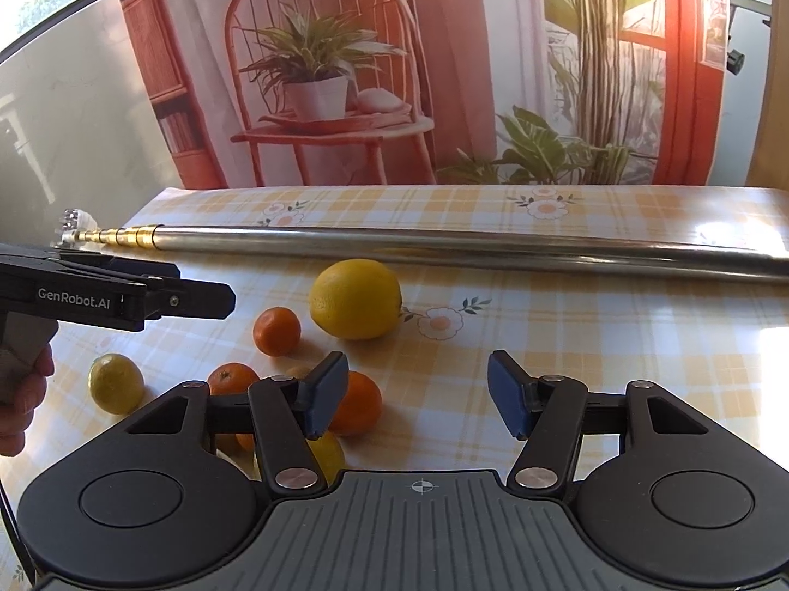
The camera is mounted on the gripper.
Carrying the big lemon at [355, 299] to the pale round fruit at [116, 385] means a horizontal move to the left in the frame.
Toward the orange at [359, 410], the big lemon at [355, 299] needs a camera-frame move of 0.7 cm right, 5.6 cm down and 4.1 cm back.
